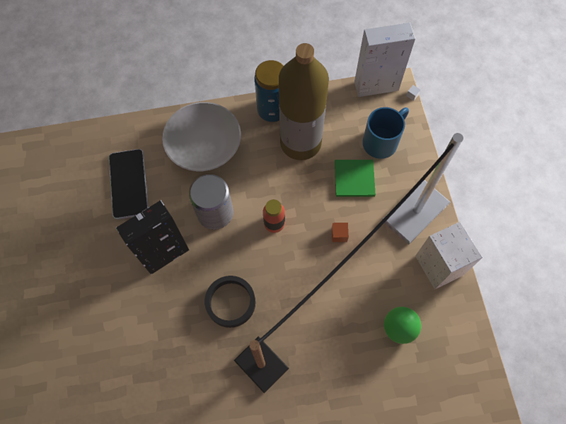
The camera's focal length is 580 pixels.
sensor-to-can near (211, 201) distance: 107 centimetres.
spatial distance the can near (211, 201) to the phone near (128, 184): 23 centimetres.
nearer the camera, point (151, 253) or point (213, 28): Point (151, 253).
